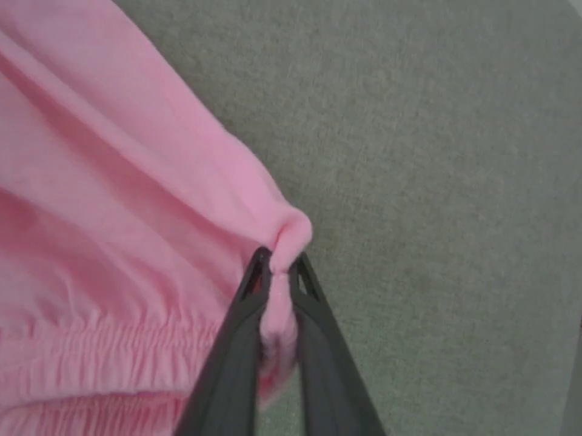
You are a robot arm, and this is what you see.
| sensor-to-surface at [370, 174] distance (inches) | 7 |
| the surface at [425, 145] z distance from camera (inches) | 7 |
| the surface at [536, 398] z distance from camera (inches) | 7 |
